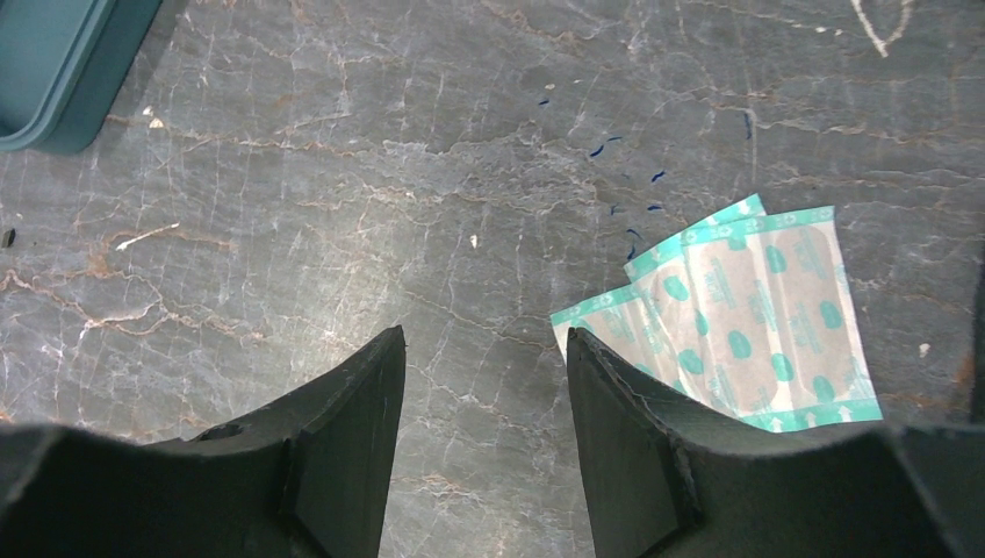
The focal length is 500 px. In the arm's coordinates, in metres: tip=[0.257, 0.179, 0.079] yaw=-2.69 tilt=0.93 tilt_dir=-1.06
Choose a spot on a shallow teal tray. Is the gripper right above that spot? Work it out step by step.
Shallow teal tray: at (70, 40)
Going straight down, the gripper lands at: (500, 326)
Error right in the picture ≈ -0.206 m
Error up in the picture ≈ 0.137 m
Picture right, in the arm's axes = (cos(yaw), sin(yaw)) = (cos(-2.69), sin(-2.69)) = (-0.900, -0.436)
Picture up, in the arm's axes = (-sin(yaw), cos(yaw)) = (0.436, -0.900)
Move = error right × picture right + error up × picture up = -0.206 × (-0.900, -0.436) + 0.137 × (0.436, -0.900) = (0.245, -0.033) m
New position = tip + move = (0.257, 0.179) + (0.245, -0.033) = (0.502, 0.146) m
Distance to move = √(0.245² + (-0.033)²) = 0.247 m
Lined up (within 0.02 m)? 0.247 ≥ 0.02, so no
